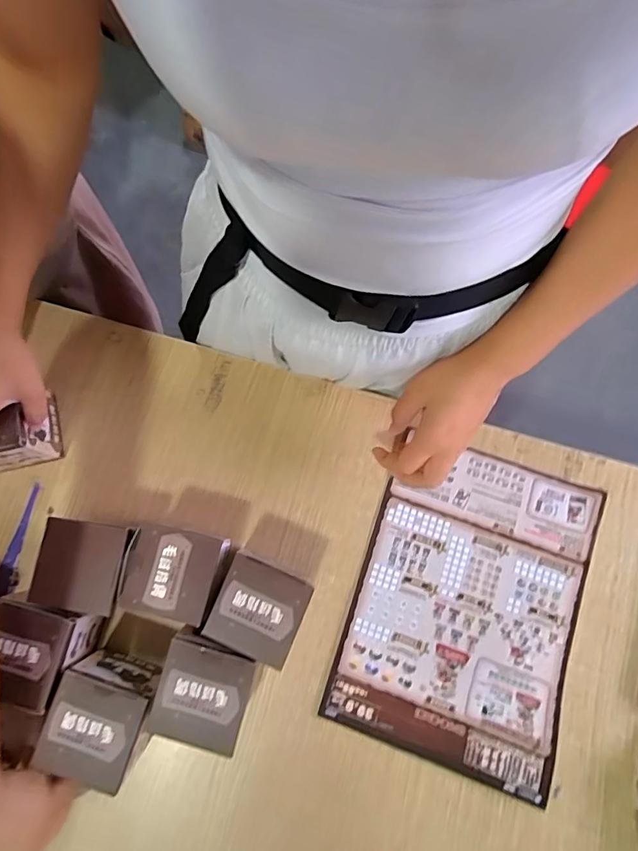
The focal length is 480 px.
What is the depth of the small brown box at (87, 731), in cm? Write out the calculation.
Edges: (124, 654), (76, 784)
Physical span ≈ 11.8 cm
Span in the image = sqrt((124 - 76)^2 + (784 - 654)^2) = 139 px
Depth = focal length * physical span / span in the image = 480 * 11.8 / 139 = 40.7 cm
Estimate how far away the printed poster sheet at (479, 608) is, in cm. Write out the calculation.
Edges: (521, 466), (431, 762)
Physical span ≈ 30.2 cm
Span in the image = sqrt((521 - 431)^2 + (762 - 466)^2) = 309 px
Depth = focal length * physical span / span in the image = 480 * 30.2 / 309 = 46.9 cm
